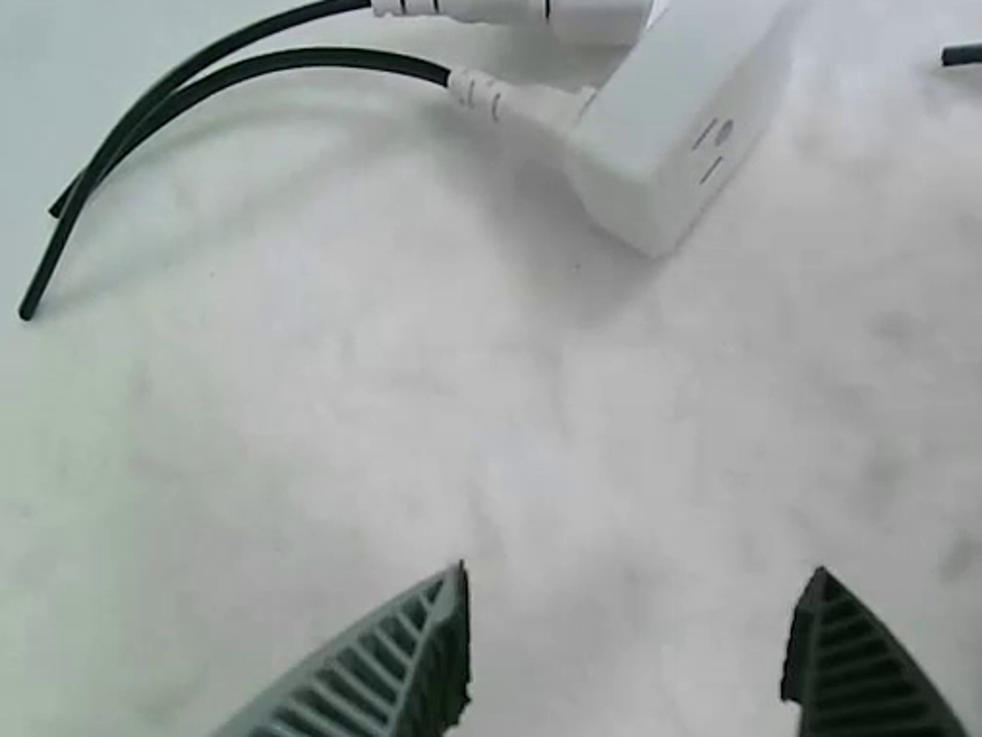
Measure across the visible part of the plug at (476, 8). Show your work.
Real size ≈ 5.2 cm
Edge pixels: (374, 8), (650, 8)
Apparent size = 650 - 374 = 276 px
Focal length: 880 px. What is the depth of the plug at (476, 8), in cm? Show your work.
Depth = focal length × real size / apparent size = 880 × 5.2 / 276 = 16.6 cm
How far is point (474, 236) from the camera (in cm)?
17.6
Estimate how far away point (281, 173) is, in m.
0.191
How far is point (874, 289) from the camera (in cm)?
15.3
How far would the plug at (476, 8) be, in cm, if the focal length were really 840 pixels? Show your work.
Depth = focal length × real size / apparent size = 840 × 5.2 / 276 = 15.8 cm
